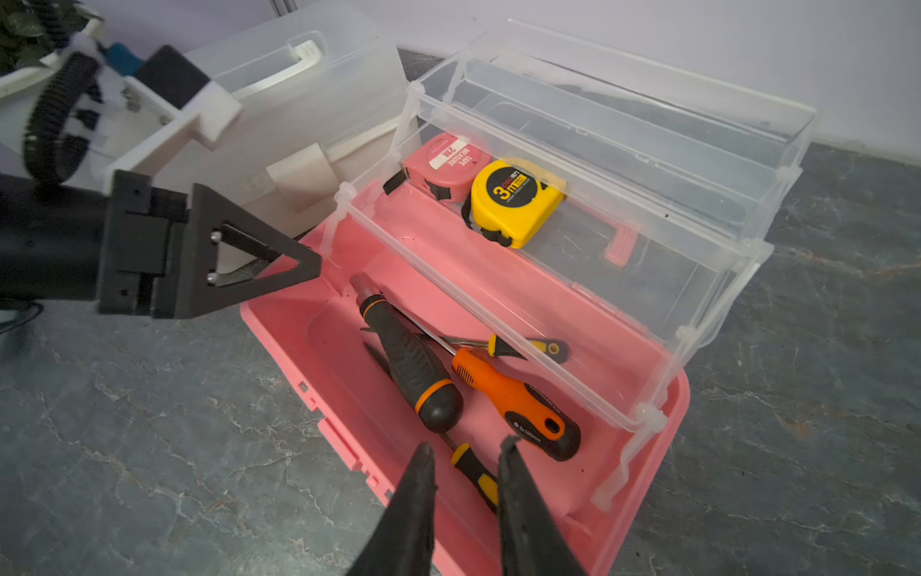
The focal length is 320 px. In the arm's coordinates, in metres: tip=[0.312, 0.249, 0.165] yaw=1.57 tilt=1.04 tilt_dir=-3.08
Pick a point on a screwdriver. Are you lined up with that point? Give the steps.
Screwdriver: at (427, 387)
Going straight down, the gripper lands at: (483, 489)
Offset right in the picture ≈ -0.036 m
Offset up in the picture ≈ 0.056 m
Picture right, in the arm's axes = (cos(yaw), sin(yaw)) = (cos(1.57), sin(1.57)) = (0.001, 1.000)
Picture up, in the arm's axes = (-sin(yaw), cos(yaw)) = (-1.000, 0.001)
Move = offset right × picture right + offset up × picture up = -0.036 × (0.001, 1.000) + 0.056 × (-1.000, 0.001) = (-0.056, -0.036) m
Goal = tip + move = (0.312, 0.249) + (-0.056, -0.036) = (0.256, 0.213) m
Distance to move = √((-0.056)² + (-0.036)²) = 0.067 m
Lined up (within 0.02 m)? 0.067 ≥ 0.02, so no
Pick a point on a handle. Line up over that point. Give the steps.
Handle: at (465, 461)
Going straight down, the gripper lands at: (483, 489)
Offset right in the picture ≈ -0.012 m
Offset up in the picture ≈ 0.016 m
Picture right, in the arm's axes = (cos(yaw), sin(yaw)) = (cos(1.57), sin(1.57)) = (0.001, 1.000)
Picture up, in the arm's axes = (-sin(yaw), cos(yaw)) = (-1.000, 0.001)
Move = offset right × picture right + offset up × picture up = -0.012 × (0.001, 1.000) + 0.016 × (-1.000, 0.001) = (-0.016, -0.012) m
Goal = tip + move = (0.312, 0.249) + (-0.016, -0.012) = (0.296, 0.237) m
Distance to move = √((-0.016)² + (-0.012)²) = 0.02000 m
Already lined up (within 0.02 m)? 0.02000 ≥ 0.02, so no
